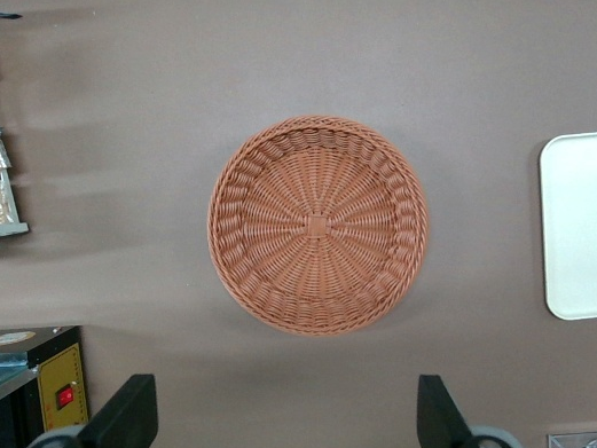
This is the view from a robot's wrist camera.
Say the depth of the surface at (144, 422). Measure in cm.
Approx. 14.1 centimeters.
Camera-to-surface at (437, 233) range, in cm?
Approx. 63.4 centimeters.
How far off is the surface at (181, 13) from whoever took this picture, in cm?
Approx. 64.2 centimeters.
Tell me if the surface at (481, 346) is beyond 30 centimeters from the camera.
Yes.
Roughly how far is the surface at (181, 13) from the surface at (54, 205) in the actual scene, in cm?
Approx. 33.4 centimeters.
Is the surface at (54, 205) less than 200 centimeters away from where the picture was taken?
Yes.
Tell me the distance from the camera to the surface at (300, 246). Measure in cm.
Approx. 63.8 centimeters.
